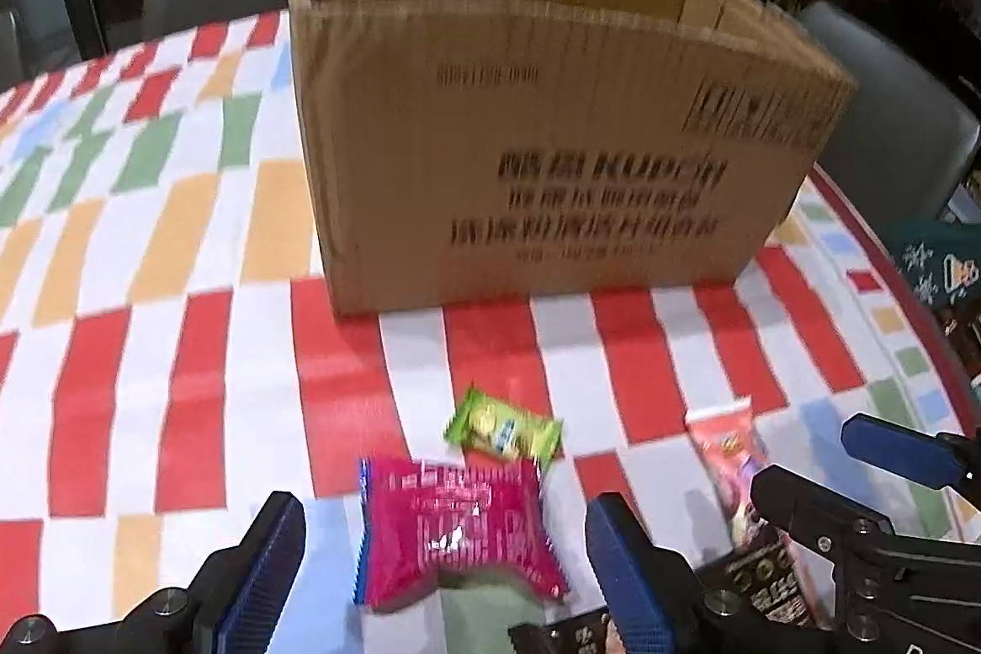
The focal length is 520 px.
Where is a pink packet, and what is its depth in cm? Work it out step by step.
Location: (430, 518)
Edges: (364, 533), (546, 533)
Size in pixels = 546 - 364 = 182 px
Real size ≈ 6.5 cm
Distance from the camera = focal length × real size / size in pixels = 520 × 6.5 / 182 = 18.6 cm
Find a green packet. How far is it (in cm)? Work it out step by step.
Location: (485, 424)
Edges: (456, 411), (555, 452)
Size in pixels = √((555 - 456)² + (452 - 411)²) = 107 px
Real size ≈ 4.4 cm
Distance from the camera = focal length × real size / size in pixels = 520 × 4.4 / 107 = 21.4 cm
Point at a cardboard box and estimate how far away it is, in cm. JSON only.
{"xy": [523, 112], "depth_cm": 15.7}
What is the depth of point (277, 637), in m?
0.167
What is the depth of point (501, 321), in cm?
24.9
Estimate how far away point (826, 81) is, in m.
0.145
